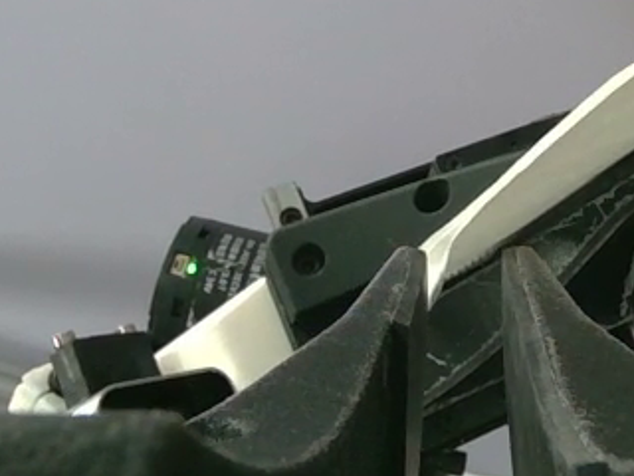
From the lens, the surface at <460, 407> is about 20.8 centimetres away.
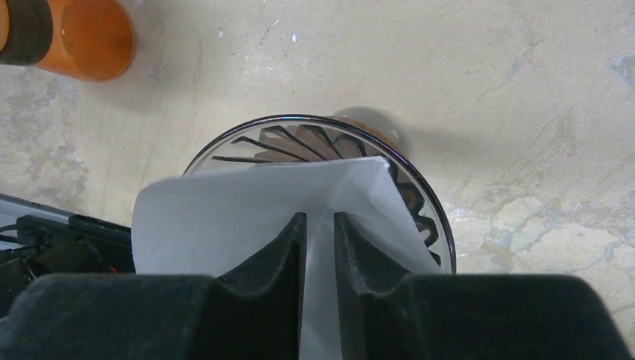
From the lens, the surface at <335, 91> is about 29.6 centimetres away.
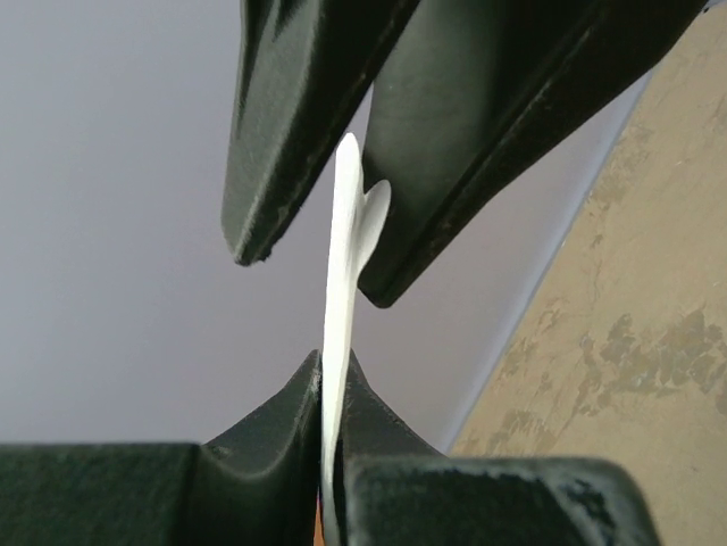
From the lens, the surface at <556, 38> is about 7.4 centimetres away.
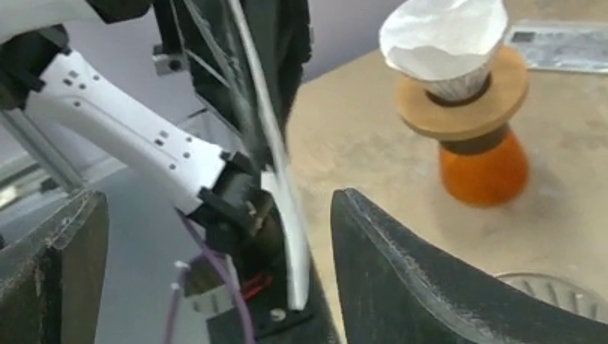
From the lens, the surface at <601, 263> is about 62.4 centimetres away.
